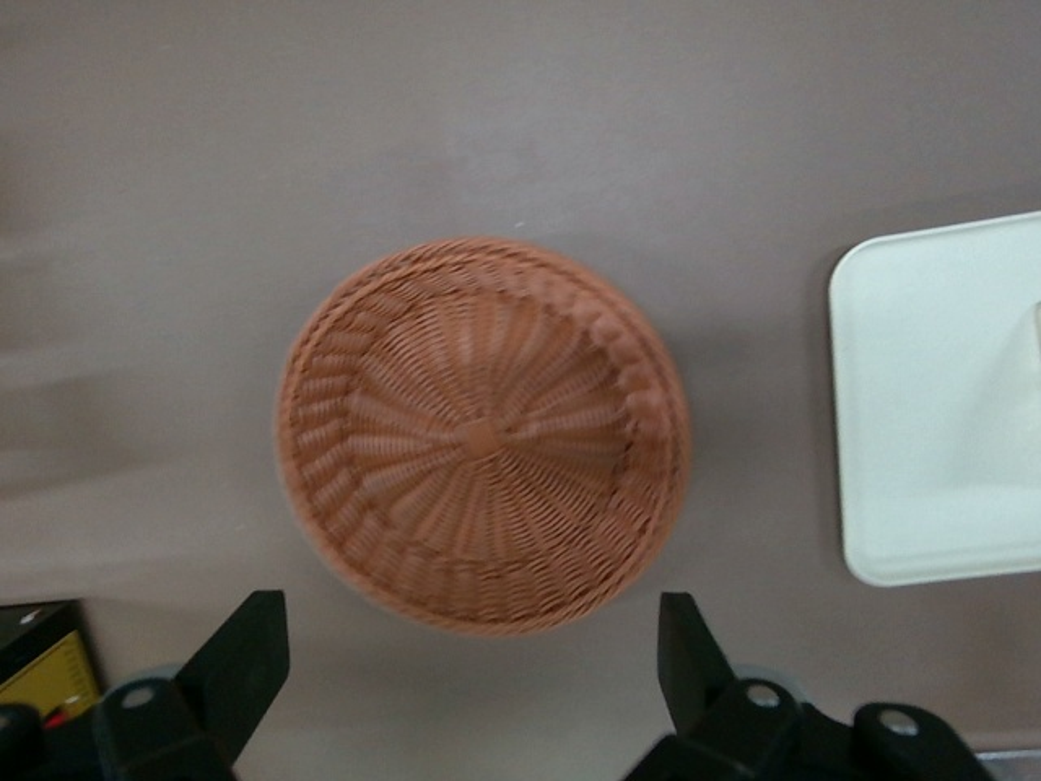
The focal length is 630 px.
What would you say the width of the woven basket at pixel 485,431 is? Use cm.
approx. 28.6 cm
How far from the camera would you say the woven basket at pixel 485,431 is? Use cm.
approx. 48.2 cm
